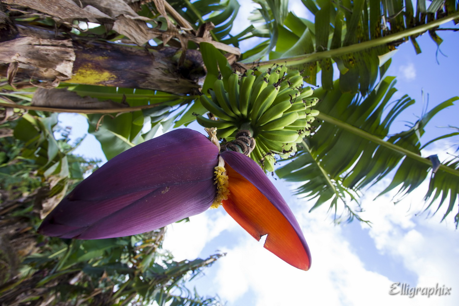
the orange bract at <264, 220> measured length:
224 millimetres
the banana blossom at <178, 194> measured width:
137 millimetres
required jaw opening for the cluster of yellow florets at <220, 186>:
25 millimetres
